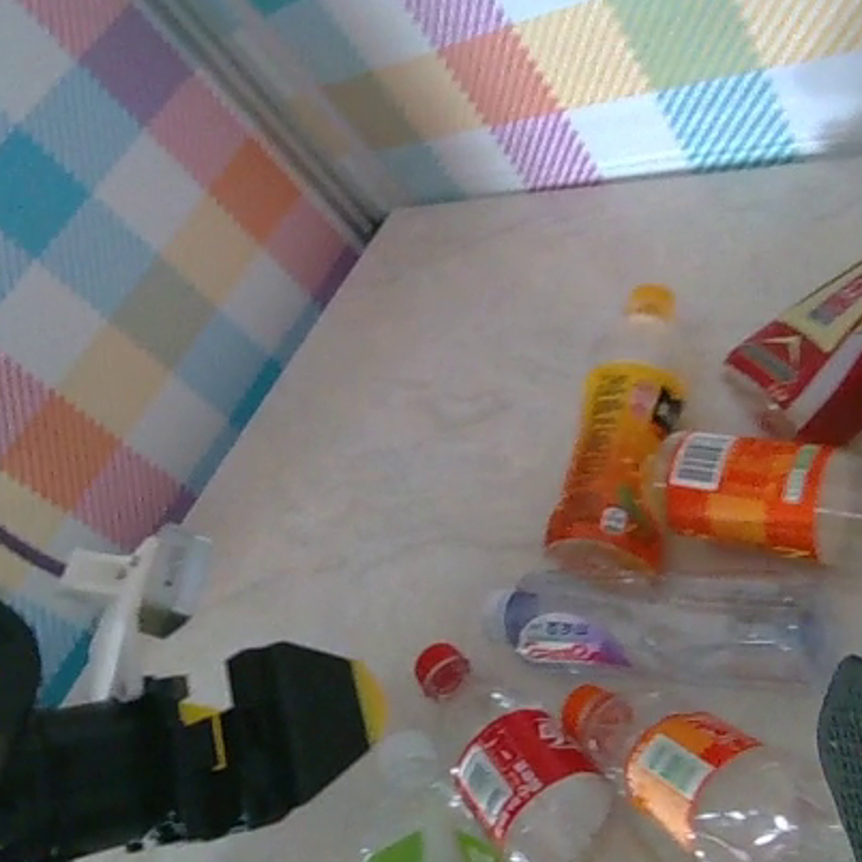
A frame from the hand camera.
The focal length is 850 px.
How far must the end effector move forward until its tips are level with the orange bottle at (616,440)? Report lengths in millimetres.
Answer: 353mm.
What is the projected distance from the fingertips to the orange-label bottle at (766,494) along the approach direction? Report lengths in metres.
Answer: 0.275m.
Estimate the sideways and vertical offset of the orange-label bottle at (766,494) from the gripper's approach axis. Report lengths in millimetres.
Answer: Right: 179mm, down: 153mm.
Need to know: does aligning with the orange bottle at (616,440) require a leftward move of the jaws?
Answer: No.
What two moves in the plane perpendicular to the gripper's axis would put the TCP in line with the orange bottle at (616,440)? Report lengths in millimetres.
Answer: Right: 126mm, down: 167mm.
